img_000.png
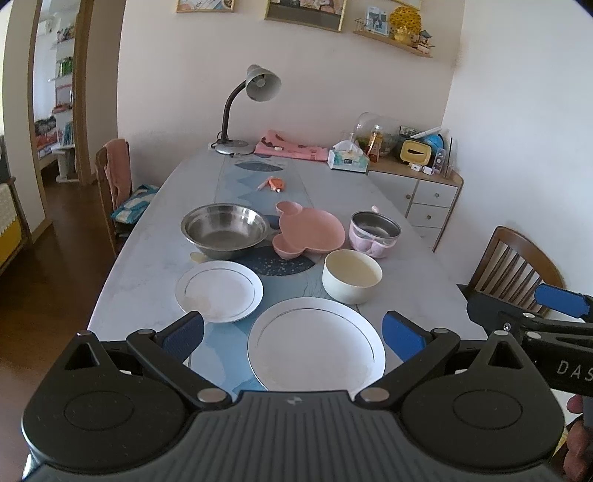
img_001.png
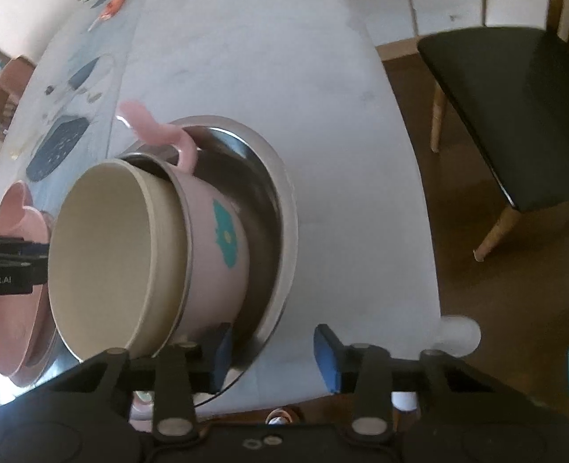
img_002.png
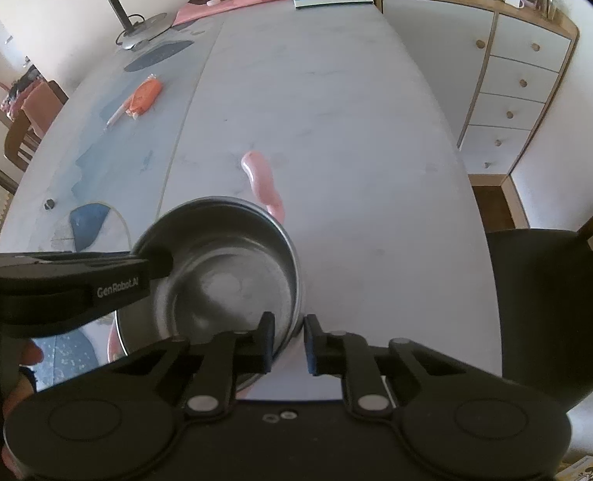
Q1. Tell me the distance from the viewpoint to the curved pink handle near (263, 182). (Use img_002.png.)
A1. The camera is 6.9 inches from the curved pink handle near (263, 182).

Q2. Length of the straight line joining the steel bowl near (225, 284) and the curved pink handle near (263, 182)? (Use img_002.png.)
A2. Looks like 2.7 inches.

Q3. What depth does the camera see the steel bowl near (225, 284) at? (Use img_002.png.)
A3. 7.2 inches.

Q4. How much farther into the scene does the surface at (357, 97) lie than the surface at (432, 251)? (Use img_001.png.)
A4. That's about 2.0 inches.

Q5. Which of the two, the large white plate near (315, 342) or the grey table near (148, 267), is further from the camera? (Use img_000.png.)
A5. The grey table lies farther out.

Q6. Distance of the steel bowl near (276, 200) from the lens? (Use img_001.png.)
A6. Somewhere near 5.9 inches.

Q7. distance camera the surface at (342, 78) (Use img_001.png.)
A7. Depth: 9.7 inches.

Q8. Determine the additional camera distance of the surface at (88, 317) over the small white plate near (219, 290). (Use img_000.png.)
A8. My estimate is 26.3 inches.

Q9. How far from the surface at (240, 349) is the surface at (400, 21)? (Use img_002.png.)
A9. I get 27.6 inches.

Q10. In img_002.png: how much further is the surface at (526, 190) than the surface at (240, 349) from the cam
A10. About 30.4 inches.

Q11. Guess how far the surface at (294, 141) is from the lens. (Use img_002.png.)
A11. Its depth is about 11.4 inches.

